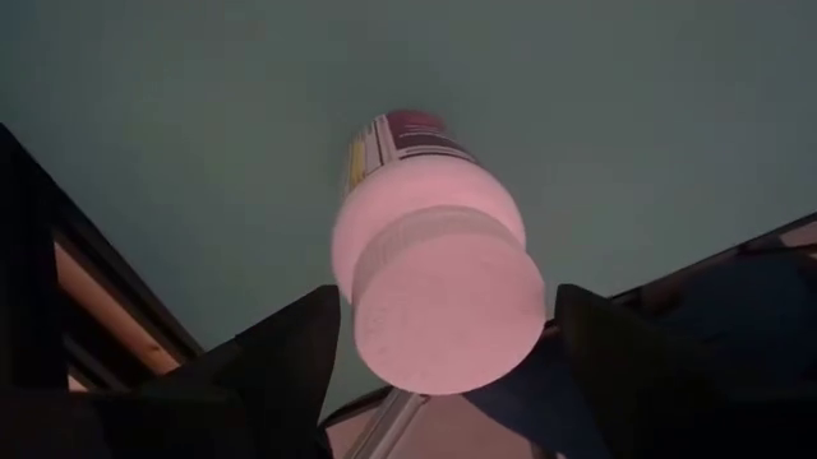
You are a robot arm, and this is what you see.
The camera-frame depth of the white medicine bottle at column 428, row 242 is 10.8 cm.
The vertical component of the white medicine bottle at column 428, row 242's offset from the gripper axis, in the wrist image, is 1.6 cm up.
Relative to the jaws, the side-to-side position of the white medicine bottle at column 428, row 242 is 0.6 cm left.
